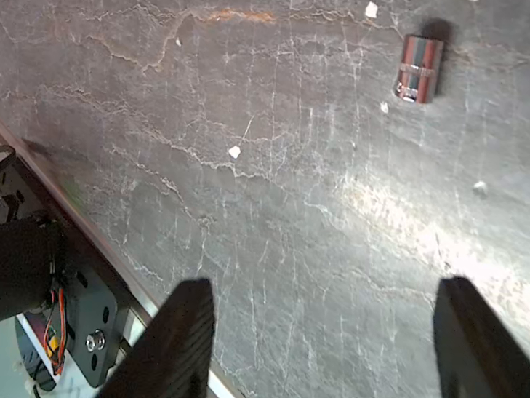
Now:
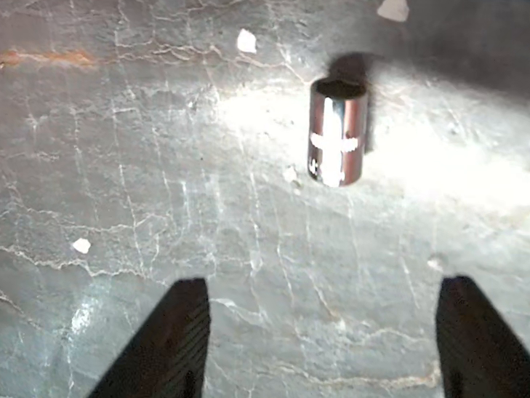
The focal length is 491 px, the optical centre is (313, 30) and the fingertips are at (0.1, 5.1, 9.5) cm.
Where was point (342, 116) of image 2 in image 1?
[424, 51]
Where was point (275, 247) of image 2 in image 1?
[364, 165]
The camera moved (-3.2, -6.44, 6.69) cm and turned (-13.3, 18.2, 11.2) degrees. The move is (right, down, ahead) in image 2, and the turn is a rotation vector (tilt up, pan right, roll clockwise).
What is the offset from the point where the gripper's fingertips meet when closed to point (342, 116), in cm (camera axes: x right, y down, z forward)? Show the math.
Match in image 1: (424, 51)
Lens distortion: small
Without the rotation = (424, 51) rotated by (13.3, -18.2, -11.2) degrees = (258, -70)
Shift in y = -70 - 116 = -186 px
Pixels from centre = -70 - 30 = -100 px
Depth = (focal length * move down - pixels from centre * move ahead) / shift = (491 * (-6.44) - (-100) * 6.69) / (-186) = (-3162.04 - (-669)) / (-186) = -2493.04 / (-186) = 13.4 cm
Right of the camera = (x - centre x) * depth / focal length = (342 - 313) * 13.4 / 491 = 0.8 cm
Down from the camera = (y - centre y) * depth / focal length = (116 - 30) * 13.4 / 491 = 2.3 cm
Offset = (right, down, depth) - fingertips = (0.8, 2.3, 13.4) - (0.1, 5.1, 9.5) = (0.7, -2.8, 3.9) cm
Between the fingers? no
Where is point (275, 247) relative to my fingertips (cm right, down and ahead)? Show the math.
Match in image 1: (364, 165)
Lens distortion: small
Without the rotation = (364, 165) rotated by (13.3, -18.2, -11.2) degrees = (221, 52)
Shift in y = 52 - 247 = -195 px
Pixels from centre = 52 - 30 = 22 px
Depth = (focal length * move down - pixels from centre * move ahead) / shift = (491 * (-6.44) - 22 * 6.69) / (-195) = (-3162.04 - 147.18) / (-195) = -3309.22 / (-195) = 17.0 cm
Right of the camera ≈ -1.3 cm
Down from the camera ≈ 7.0 cm
Offset = (right, down, depth) - fingertips = (-1.3, 7.0, 17.0) - (0.1, 5.1, 9.5) = (-1.4, 1.9, 7.5) cm
Between the fingers? no
